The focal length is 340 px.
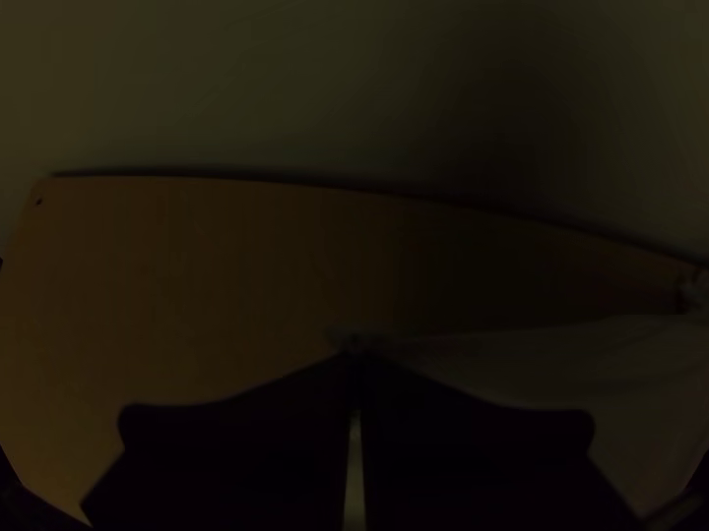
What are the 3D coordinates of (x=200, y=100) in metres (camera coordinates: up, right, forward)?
(0.113, -0.105, 0.195)

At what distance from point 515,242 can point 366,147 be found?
0.142m

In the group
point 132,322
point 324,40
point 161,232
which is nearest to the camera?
point 324,40

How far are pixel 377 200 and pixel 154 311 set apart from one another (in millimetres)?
178

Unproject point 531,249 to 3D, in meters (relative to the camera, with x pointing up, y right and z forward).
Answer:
(0.014, 0.149, 0.260)

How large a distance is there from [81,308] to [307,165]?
206mm

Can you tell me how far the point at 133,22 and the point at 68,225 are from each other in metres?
0.168

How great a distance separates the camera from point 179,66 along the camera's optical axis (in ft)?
0.545

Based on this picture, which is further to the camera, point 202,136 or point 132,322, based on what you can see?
point 202,136

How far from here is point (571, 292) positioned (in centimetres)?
24.9

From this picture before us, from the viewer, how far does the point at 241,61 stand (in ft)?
0.560

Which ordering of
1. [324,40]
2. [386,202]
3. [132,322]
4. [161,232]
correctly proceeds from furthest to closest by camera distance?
1. [386,202]
2. [161,232]
3. [132,322]
4. [324,40]

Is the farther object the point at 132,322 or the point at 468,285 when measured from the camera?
the point at 468,285

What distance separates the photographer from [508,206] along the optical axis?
0.292 metres

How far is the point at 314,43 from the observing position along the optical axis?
0.163 m

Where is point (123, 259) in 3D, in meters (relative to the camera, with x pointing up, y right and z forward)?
(0.005, -0.164, 0.202)

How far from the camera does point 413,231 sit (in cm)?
24.6

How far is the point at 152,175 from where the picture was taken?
0.822ft

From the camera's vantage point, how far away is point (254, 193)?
24.0 cm

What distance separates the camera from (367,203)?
25.1cm

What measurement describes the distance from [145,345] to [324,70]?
0.670 ft

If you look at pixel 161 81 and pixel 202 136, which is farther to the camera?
pixel 202 136

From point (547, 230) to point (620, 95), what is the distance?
14.2cm
